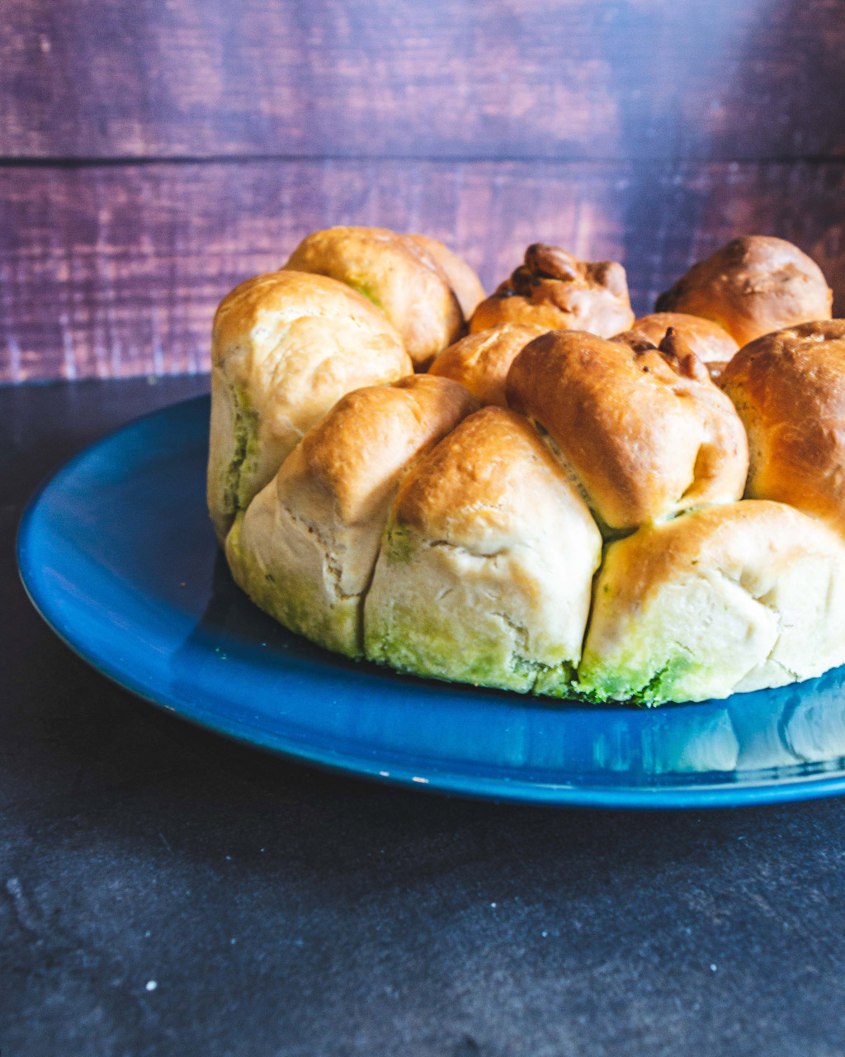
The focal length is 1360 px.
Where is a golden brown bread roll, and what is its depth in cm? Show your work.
Position in the image: (485, 563)
Edges: (466, 680), (508, 411)
Size in the image = √((508 − 466)² + (680 − 411)²) = 272 px
Actual size ≈ 6.5 cm
Distance from the camera = focal length × actual size / size in the image = 1360 × 6.5 / 272 = 32.5 cm
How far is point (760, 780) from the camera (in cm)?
28.7
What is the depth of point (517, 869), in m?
0.292
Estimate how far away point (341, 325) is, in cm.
36.9
